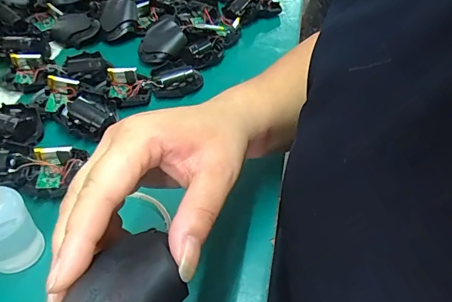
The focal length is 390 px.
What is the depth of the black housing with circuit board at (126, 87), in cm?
44.7
